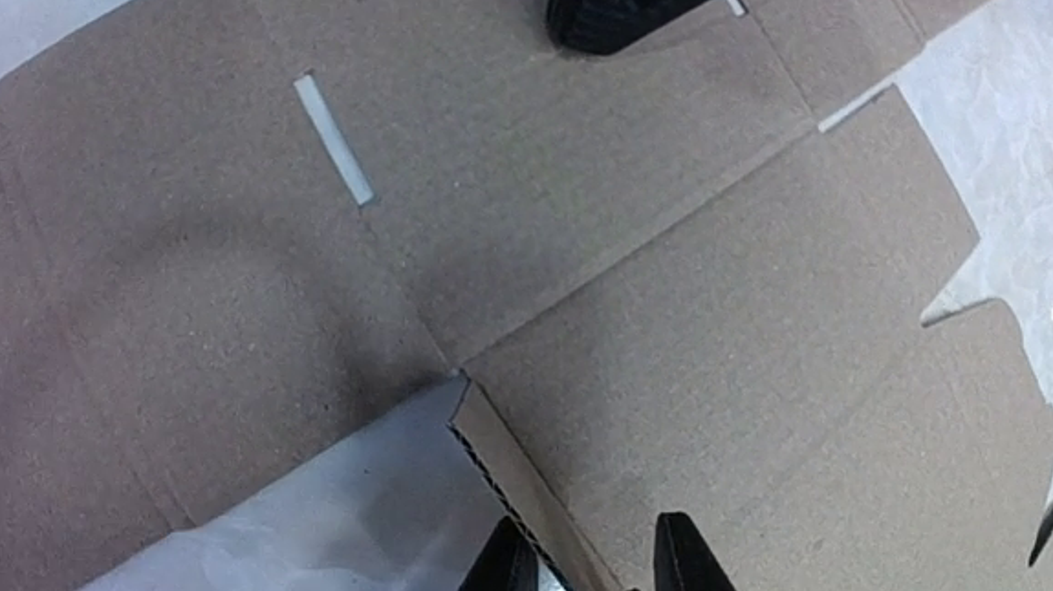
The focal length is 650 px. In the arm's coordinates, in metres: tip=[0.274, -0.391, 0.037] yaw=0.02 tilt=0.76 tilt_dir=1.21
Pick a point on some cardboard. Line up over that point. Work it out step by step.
Cardboard: pixel (683, 280)
Where the gripper would land: (550, 509)
Offset right in the picture ≈ 0.031 m
Offset up in the picture ≈ 0.046 m
Picture right, in the arm's axes = (cos(yaw), sin(yaw)) = (cos(0.02), sin(0.02)) = (1.000, 0.020)
Picture up, in the arm's axes = (-sin(yaw), cos(yaw)) = (-0.020, 1.000)
Move = offset right × picture right + offset up × picture up = 0.031 × (1.000, 0.020) + 0.046 × (-0.020, 1.000) = (0.030, 0.047) m
New position = tip + move = (0.274, -0.391) + (0.030, 0.047) = (0.304, -0.344) m
Length of the move = √(0.030² + 0.047²) = 0.056 m
Lined up before the move (within 0.02 m)? 0.056 ≥ 0.02, so no
